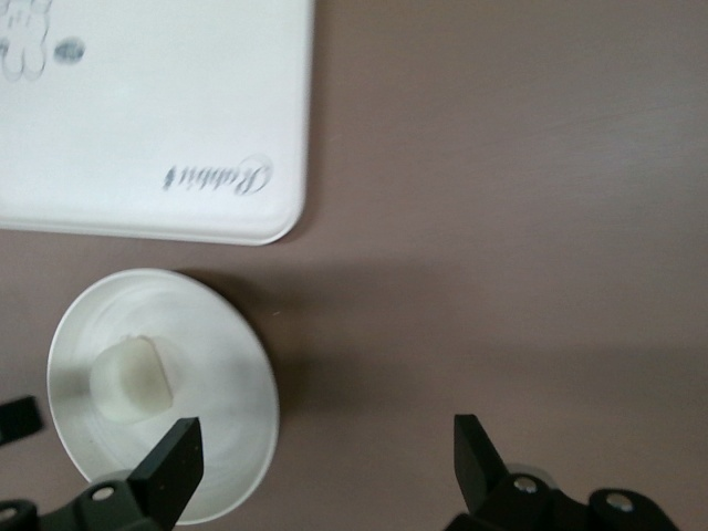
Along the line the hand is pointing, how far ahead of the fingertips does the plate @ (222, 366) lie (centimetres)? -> ~14.8 centimetres
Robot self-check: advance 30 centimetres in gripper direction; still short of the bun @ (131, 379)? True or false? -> false
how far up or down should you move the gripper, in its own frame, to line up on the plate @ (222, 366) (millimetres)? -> down: 30 millimetres
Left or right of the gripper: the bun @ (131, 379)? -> left
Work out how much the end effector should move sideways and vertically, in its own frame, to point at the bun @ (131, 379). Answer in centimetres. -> left: 15.5 centimetres / down: 4.1 centimetres
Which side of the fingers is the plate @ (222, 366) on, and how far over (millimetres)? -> left: 86 millimetres
